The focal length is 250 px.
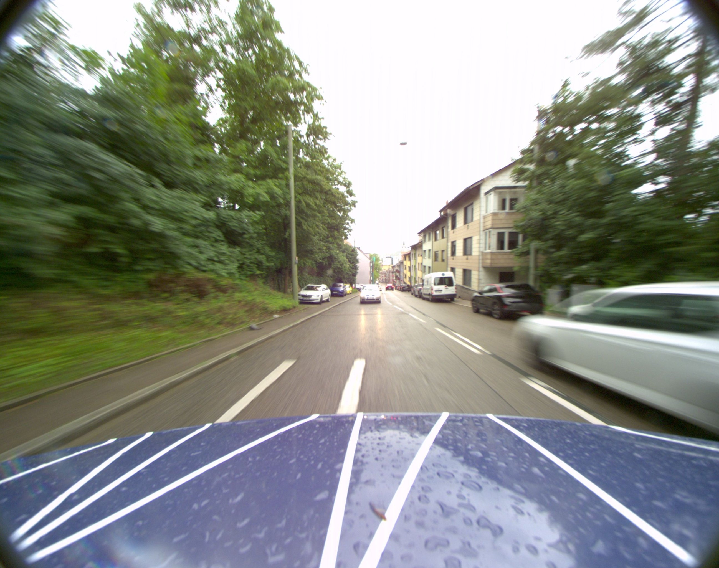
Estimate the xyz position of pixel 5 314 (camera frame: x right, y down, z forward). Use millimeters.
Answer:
(-6595, 515, 4683)

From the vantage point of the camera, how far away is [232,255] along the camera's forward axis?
10935mm

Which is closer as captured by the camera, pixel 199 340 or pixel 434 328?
pixel 199 340

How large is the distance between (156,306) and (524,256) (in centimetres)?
1724

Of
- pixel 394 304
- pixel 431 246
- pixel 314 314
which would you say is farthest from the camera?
pixel 431 246

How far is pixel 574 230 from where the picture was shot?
1018cm

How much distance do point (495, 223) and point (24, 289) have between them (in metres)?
20.7

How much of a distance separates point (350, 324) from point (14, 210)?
879 cm

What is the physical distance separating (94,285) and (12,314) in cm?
176

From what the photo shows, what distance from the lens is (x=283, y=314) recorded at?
12.5 metres

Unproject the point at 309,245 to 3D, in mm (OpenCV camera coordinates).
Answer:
(-3540, -2851, 17481)

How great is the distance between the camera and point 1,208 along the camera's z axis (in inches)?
176

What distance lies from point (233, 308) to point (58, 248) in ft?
14.9

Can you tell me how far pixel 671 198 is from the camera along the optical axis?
26.2 ft

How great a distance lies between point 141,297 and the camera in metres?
7.02

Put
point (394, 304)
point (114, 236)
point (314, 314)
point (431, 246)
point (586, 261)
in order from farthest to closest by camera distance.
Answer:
1. point (431, 246)
2. point (394, 304)
3. point (314, 314)
4. point (586, 261)
5. point (114, 236)

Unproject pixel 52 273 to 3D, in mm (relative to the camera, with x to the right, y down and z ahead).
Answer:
(-6818, -302, 5583)

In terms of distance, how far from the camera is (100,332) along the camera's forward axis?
568 centimetres

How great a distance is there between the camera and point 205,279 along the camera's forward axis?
30.5ft

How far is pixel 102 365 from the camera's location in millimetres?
4610

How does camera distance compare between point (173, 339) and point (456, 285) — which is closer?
point (173, 339)

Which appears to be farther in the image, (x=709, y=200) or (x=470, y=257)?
(x=470, y=257)

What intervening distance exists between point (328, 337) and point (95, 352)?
515cm
